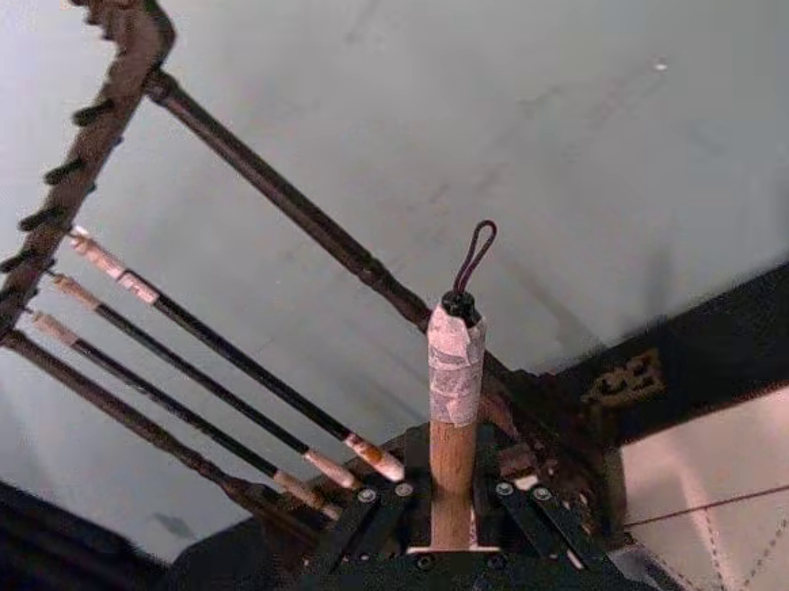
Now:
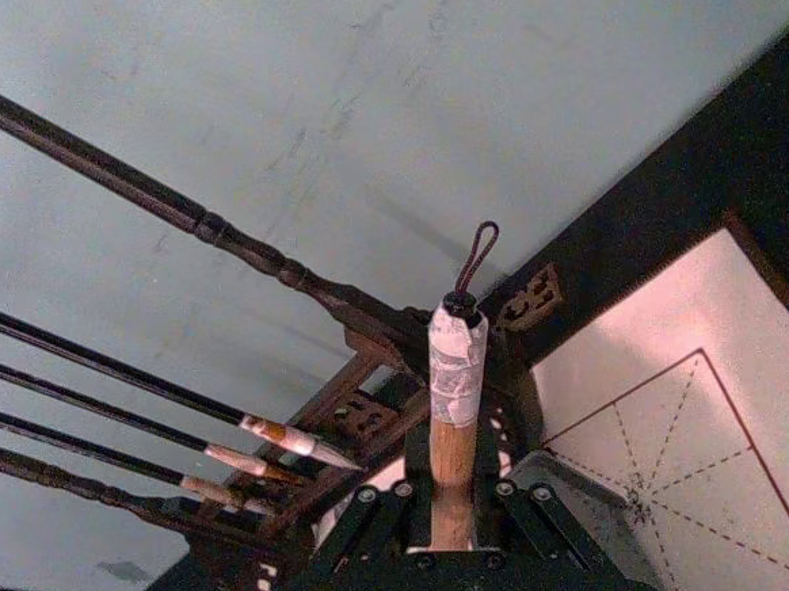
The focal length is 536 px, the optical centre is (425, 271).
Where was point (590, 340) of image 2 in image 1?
[688, 438]
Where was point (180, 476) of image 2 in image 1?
[275, 469]
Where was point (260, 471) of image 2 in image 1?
[348, 483]
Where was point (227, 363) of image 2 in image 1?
[320, 367]
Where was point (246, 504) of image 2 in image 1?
[323, 508]
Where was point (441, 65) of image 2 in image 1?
[593, 148]
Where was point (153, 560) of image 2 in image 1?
[204, 523]
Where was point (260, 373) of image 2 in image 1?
[348, 382]
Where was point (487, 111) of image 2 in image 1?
[626, 196]
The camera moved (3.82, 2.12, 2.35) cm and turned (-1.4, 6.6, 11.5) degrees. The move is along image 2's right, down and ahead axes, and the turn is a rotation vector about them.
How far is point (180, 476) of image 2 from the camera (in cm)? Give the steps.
Match in image 1: (275, 469)
Lens distortion: small
Corrected for the turn = (275, 469) rotated by (1.4, -6.6, -11.5) degrees = (251, 494)
Shift in x = 251 - 180 = 71 px
Pixels from centre = 251 - 425 = -174 px
Depth = (focal length * move right - pixels from centre * move ahead) / shift = (536 * 3.82 - (-174) * 2.35) / 71 = (2047.52 - (-408.9)) / 71 = 2456.42 / 71 = 34.6 cm
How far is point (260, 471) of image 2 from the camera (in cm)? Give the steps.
Match in image 1: (348, 483)
Lens distortion: small
Corrected for the turn = (348, 483) rotated by (1.4, -6.6, -11.5) degrees = (329, 489)
Shift in x = 329 - 260 = 69 px
Pixels from centre = 329 - 425 = -96 px
Depth = (focal length * move right - pixels from centre * move ahead) / shift = (536 * 3.82 - (-96) * 2.35) / 69 = (2047.52 - (-225.6)) / 69 = 2273.12 / 69 = 32.9 cm
